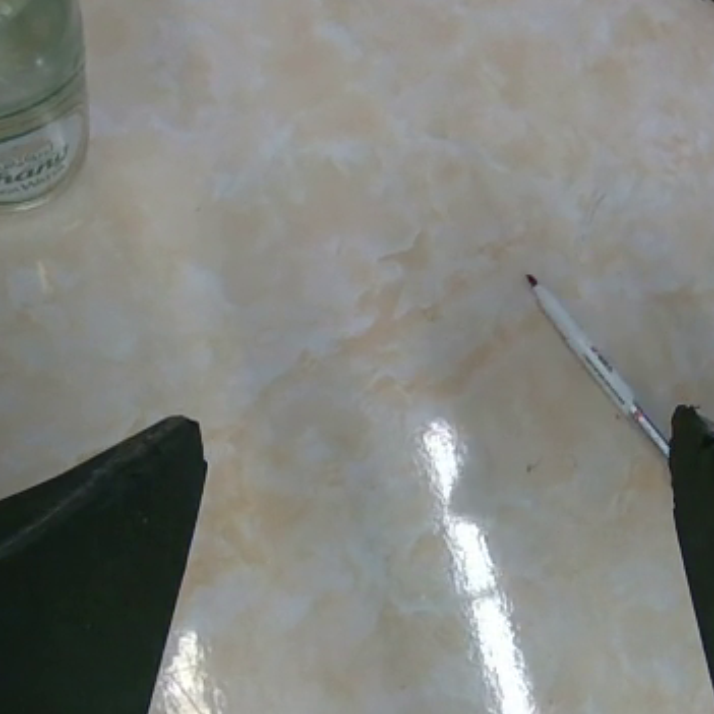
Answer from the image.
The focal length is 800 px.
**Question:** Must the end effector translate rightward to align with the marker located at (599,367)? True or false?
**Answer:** True

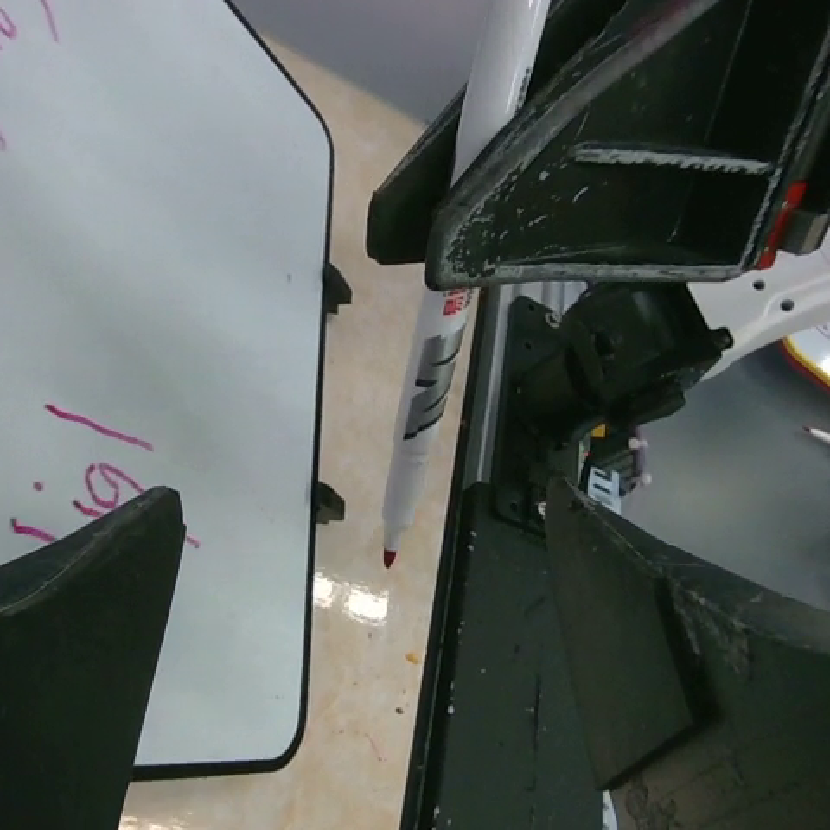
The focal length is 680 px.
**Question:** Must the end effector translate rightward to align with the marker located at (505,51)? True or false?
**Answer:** True

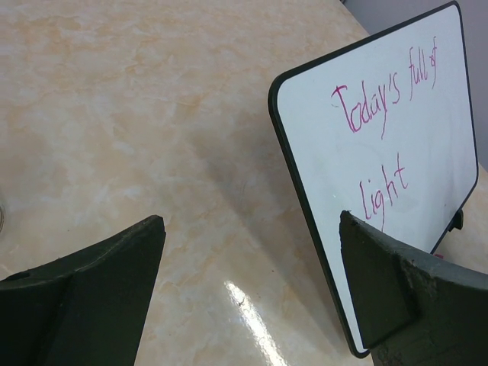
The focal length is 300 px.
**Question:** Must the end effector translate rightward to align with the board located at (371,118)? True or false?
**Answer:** True

